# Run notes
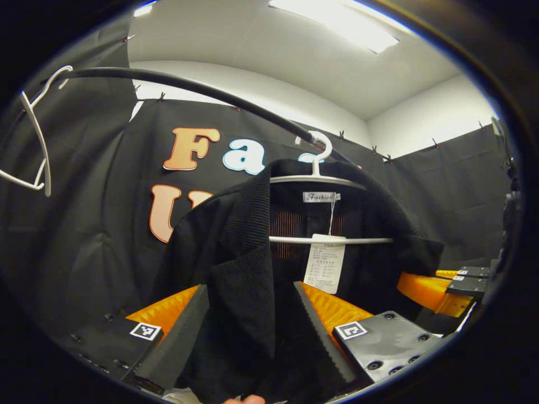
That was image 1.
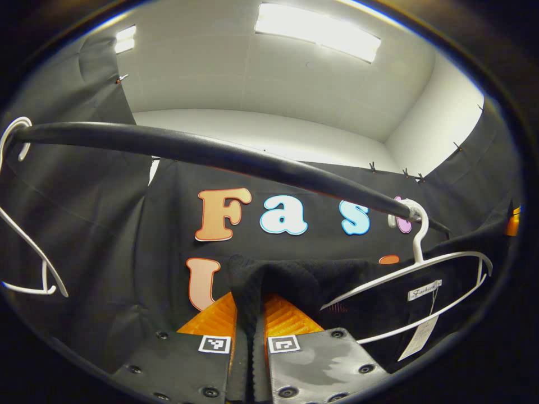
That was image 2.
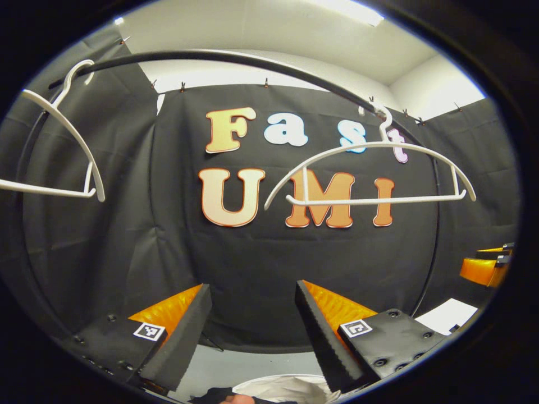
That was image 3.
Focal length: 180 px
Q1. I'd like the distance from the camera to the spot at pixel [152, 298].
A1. approx. 61.7 centimeters

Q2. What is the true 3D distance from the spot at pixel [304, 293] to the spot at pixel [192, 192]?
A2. approx. 85.3 centimeters

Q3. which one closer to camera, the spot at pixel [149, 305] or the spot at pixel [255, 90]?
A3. the spot at pixel [149, 305]

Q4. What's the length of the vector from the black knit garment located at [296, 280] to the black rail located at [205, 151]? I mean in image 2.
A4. approx. 11.4 centimeters

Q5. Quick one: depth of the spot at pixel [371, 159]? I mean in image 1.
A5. approx. 117.8 centimeters

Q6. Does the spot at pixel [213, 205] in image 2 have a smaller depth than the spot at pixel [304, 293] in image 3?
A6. no

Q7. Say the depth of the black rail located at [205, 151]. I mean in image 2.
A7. approx. 8.5 centimeters

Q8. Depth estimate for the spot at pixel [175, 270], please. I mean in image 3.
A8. approx. 79.6 centimeters

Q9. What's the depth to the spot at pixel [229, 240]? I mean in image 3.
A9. approx. 84.7 centimeters

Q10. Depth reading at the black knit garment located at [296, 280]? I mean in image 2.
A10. approx. 12.0 centimeters

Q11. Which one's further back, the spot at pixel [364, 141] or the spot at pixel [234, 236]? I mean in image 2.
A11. the spot at pixel [364, 141]

